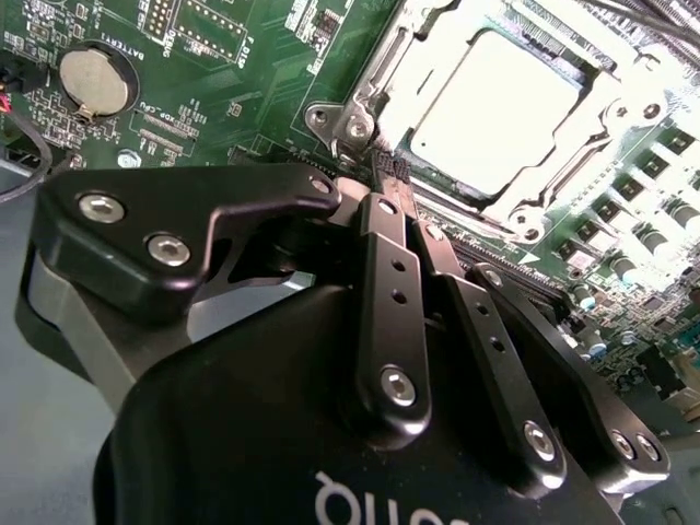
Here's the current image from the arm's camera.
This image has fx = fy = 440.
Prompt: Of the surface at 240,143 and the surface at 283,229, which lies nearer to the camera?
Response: the surface at 283,229

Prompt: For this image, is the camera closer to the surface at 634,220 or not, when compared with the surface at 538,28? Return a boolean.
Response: false

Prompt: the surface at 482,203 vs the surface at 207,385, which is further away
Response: the surface at 482,203

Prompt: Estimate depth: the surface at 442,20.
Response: ~12.0 cm

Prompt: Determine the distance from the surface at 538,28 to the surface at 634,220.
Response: ~8.1 cm

